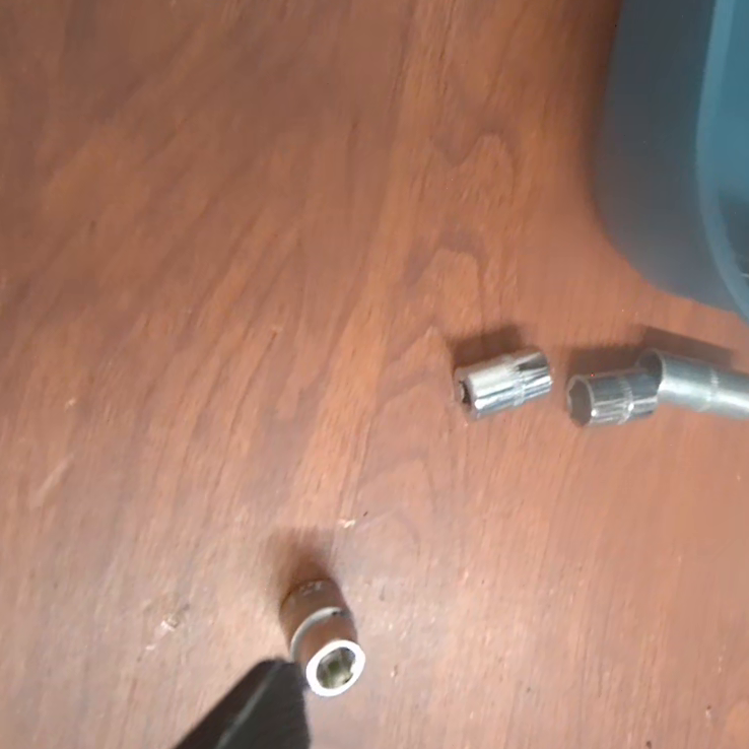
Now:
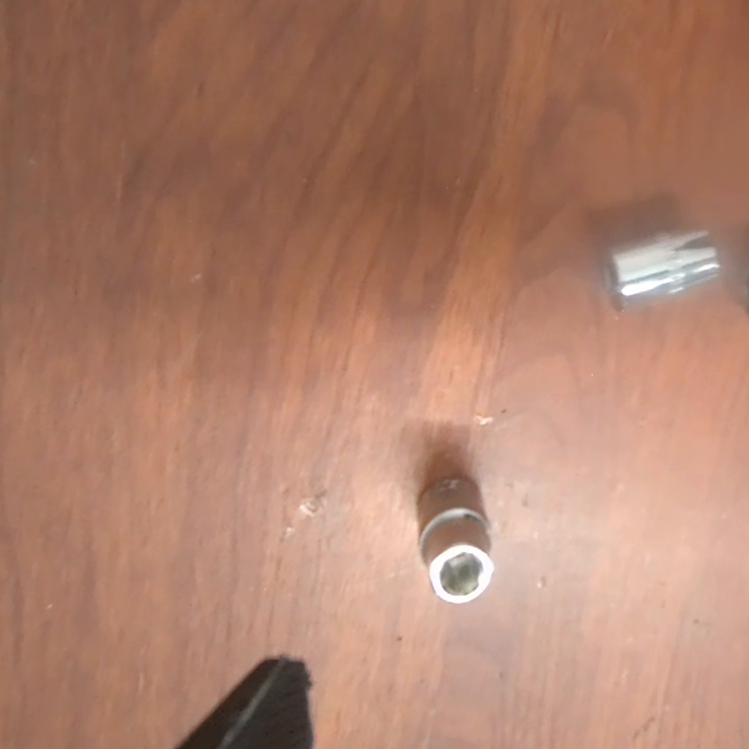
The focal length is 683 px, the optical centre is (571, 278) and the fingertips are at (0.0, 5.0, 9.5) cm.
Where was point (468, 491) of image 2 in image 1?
[331, 591]
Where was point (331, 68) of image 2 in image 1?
[223, 213]
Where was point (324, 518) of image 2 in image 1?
[185, 632]
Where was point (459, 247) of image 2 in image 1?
[332, 368]
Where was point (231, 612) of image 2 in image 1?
[77, 743]
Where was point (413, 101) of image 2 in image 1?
[297, 244]
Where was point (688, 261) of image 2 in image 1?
[528, 376]
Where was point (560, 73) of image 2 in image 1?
[424, 223]
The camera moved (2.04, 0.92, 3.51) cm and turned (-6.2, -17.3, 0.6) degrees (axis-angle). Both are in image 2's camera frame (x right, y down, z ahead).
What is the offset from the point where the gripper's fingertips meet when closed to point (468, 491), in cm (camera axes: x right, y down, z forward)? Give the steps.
In image 1: (331, 591)
Lens distortion: small
Corrected for the turn = (331, 591) rotated by (6.2, 17.3, -0.6) degrees = (554, 492)
Disparity in x = 554 - 468 = 86 px
Pixels from centre = 554 - 571 = -17 px
Depth = (focal length * move right - pixels from centre * move ahead) / disparity = (683 * 2.04 - (-17) * 3.51) / 86 = (1393.32 - (-59.67)) / 86 = 1452.99 / 86 = 16.9 cm
Right of the camera: about -2.6 cm
Down from the camera: about 4.9 cm
Offset = (right, down, depth) - fingertips = (-2.6, 4.9, 16.9) - (0.0, 5.0, 9.5) = (-2.6, -0.1, 7.4) cm
If I closed now, would that point be between the fingertips? no
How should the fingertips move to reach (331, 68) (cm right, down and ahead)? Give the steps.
In image 1: (223, 213)
Lens distortion: small
Corrected for the turn = (223, 213) rotated by (6.2, 17.3, -0.6) degrees = (450, 149)
Disparity in x = 450 - 331 = 119 px
Pixels from centre = 450 - 571 = -121 px
Depth = (focal length * move right - pixels from centre * move ahead) / disparity = (683 * 2.04 - (-121) * 3.51) / 119 = (1393.32 - (-424.71)) / 119 = 1818.03 / 119 = 15.3 cm
Right of the camera: about -5.4 cm
Down from the camera: about -4.4 cm
Offset = (right, down, depth) - fingertips = (-5.4, -4.4, 15.3) - (0.0, 5.0, 9.5) = (-5.4, -9.4, 5.8) cm
If I closed now, would that point be between the fingertips? no
